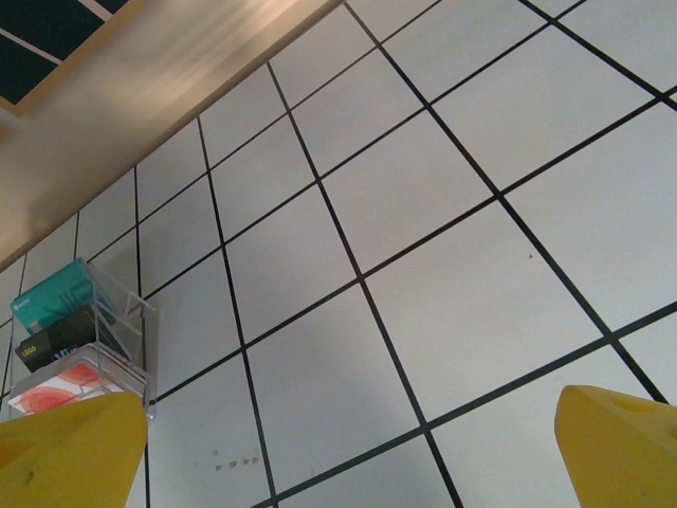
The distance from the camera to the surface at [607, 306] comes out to 200 mm.
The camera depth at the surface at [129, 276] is 404 mm.
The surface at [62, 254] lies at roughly 491 mm from the camera.
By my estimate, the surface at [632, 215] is 212 mm from the camera.
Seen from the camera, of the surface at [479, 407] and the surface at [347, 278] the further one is the surface at [347, 278].
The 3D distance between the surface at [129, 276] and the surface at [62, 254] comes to 152 mm.
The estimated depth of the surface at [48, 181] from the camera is 516 mm.
